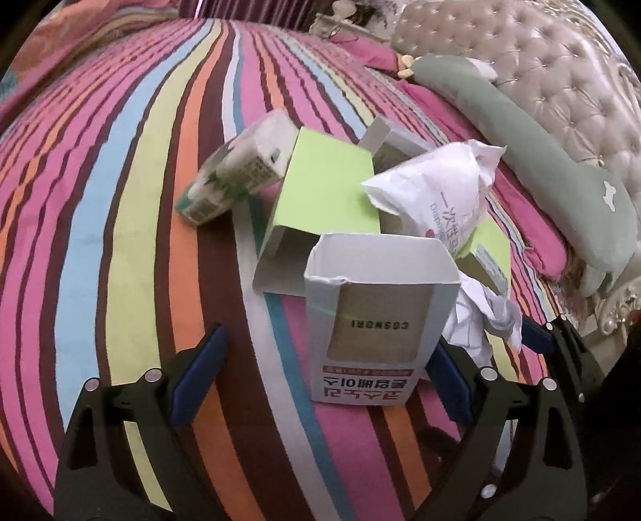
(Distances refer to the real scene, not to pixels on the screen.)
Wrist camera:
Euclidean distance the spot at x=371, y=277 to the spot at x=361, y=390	0.06 m
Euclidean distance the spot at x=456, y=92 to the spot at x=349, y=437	0.70 m
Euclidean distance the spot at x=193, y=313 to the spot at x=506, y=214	0.51 m
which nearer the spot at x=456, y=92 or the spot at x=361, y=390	the spot at x=361, y=390
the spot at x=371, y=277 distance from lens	0.07 m
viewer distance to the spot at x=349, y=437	0.10 m
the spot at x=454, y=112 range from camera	0.48 m
